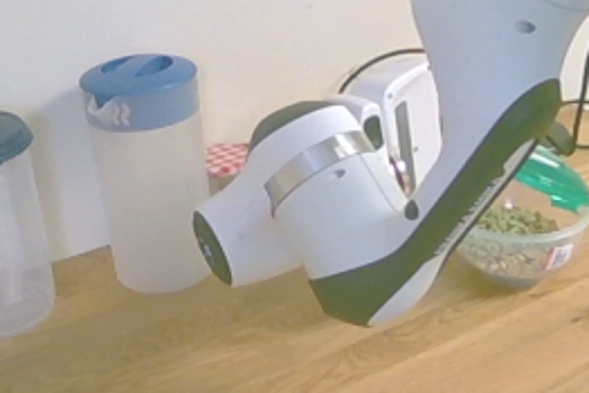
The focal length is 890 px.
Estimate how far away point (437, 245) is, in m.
0.601
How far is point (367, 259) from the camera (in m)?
0.631
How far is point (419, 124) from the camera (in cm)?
82.5
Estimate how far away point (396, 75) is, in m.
0.805
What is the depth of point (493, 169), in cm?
55.0
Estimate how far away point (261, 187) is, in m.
0.685
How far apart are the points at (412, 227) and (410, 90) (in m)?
0.236
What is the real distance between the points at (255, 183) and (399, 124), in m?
0.186
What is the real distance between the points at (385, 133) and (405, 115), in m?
0.036
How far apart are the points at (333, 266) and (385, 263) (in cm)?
4.2
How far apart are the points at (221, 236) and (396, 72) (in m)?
0.232
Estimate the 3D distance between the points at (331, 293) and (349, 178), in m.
0.085
